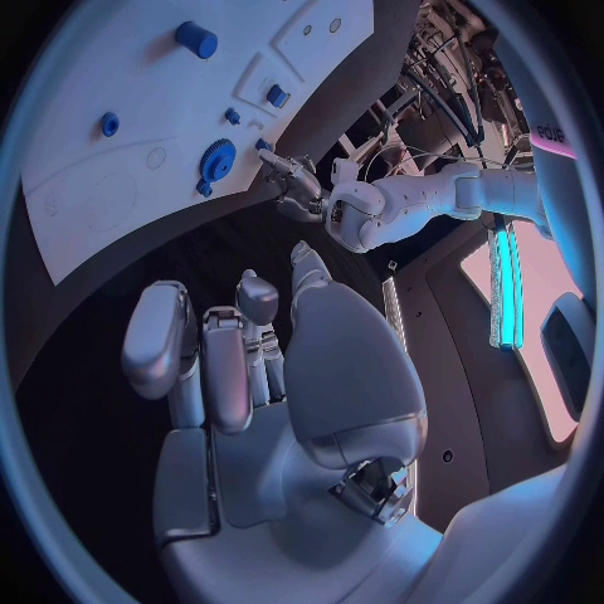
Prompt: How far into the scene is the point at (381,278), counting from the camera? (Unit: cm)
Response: 270.7 centimeters

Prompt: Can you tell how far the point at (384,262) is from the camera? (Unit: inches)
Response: 102.6 inches

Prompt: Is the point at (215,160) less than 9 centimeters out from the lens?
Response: no

